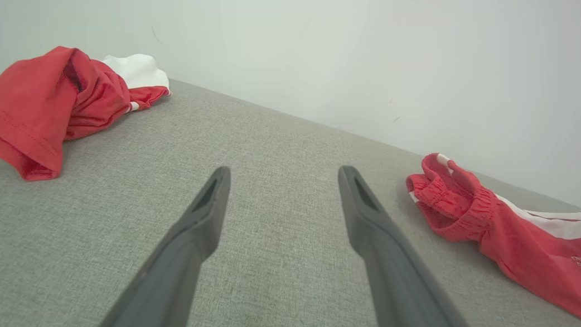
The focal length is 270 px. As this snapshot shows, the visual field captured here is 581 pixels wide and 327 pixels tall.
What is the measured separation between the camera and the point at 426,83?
1.988 ft

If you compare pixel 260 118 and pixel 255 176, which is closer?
pixel 255 176

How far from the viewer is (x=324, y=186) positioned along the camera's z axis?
0.306 meters

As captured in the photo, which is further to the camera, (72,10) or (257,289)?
(72,10)

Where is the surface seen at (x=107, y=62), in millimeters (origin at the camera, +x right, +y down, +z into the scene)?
(-274, -153, 404)

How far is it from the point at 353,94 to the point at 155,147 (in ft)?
1.537

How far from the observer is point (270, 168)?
0.306 meters

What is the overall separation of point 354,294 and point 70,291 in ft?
0.650

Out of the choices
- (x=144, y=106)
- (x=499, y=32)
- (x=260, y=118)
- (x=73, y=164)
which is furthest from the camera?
(x=499, y=32)

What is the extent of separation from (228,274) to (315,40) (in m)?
0.524

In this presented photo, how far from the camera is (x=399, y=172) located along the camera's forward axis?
15.30 inches

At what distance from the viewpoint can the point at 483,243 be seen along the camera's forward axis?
10.06 inches

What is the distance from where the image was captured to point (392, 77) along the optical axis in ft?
1.990

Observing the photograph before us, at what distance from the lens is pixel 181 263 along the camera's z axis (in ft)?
0.218

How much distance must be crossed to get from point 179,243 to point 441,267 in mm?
268

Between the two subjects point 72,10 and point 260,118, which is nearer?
point 260,118

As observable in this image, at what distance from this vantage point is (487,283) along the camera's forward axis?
26.1cm

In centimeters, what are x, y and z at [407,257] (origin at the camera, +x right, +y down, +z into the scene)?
(2.9, 2.3, 6.8)

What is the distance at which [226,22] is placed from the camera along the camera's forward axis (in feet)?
1.904

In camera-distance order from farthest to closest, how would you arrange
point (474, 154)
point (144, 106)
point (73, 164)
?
1. point (474, 154)
2. point (144, 106)
3. point (73, 164)

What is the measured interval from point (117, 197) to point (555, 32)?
2.605 ft

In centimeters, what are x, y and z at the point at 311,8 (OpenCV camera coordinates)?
(4.5, -31.3, 55.7)

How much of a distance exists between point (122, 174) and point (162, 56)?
18.93 inches
